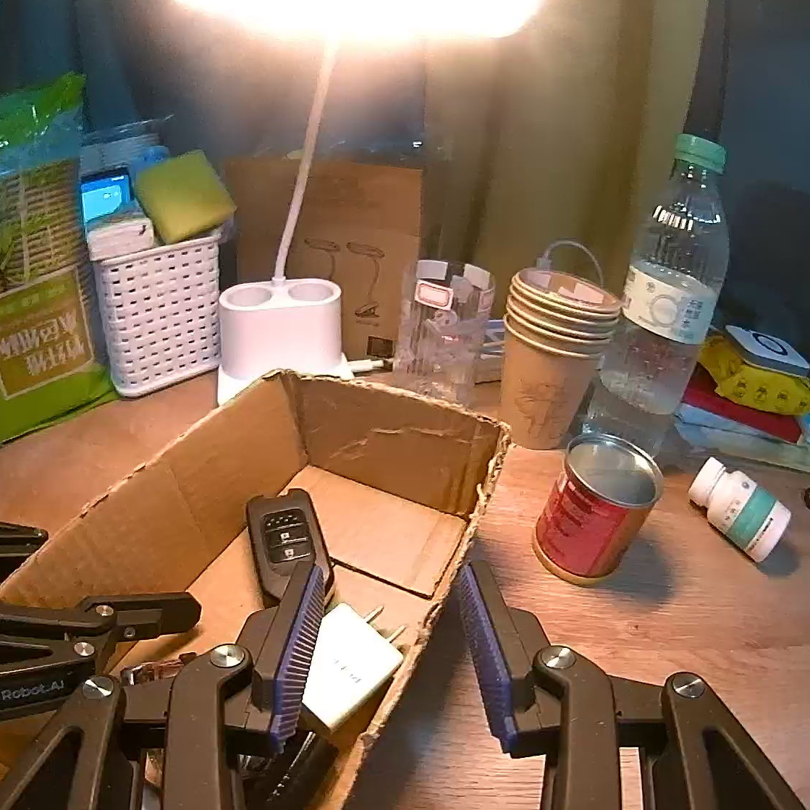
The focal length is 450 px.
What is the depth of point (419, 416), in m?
0.220
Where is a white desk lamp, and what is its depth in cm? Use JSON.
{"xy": [279, 323], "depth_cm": 30.0}
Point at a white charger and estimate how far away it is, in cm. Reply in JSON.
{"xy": [355, 659], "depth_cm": 15.3}
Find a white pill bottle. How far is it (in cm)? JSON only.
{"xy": [749, 516], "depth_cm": 21.9}
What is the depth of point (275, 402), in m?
0.234
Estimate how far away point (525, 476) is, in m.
0.285
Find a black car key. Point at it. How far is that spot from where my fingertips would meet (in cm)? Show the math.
Where the fingertips would meet: at (394, 579), depth ≈ 12.9 cm
Black car key: at (282, 525), depth ≈ 21.1 cm
Forward = object depth - fingertip depth = 21.1 - 12.9 = 8.2 cm
Right of the fingertips ≈ -5.4 cm
Down from the fingertips ≈ -0.3 cm
Total distance = √(forward² + right² + down²) = √(8.2² + (-5.4)² + (-0.3)²) = 9.8 cm
